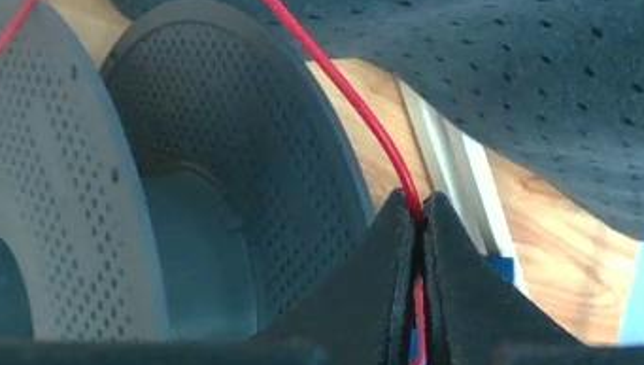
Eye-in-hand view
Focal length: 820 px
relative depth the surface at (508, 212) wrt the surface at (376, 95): 3.6 inches
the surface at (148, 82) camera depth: 10.3 inches
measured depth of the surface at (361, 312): 3.7 inches
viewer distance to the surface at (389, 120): 18.7 inches
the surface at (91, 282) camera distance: 8.0 inches
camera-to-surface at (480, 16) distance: 10.9 inches
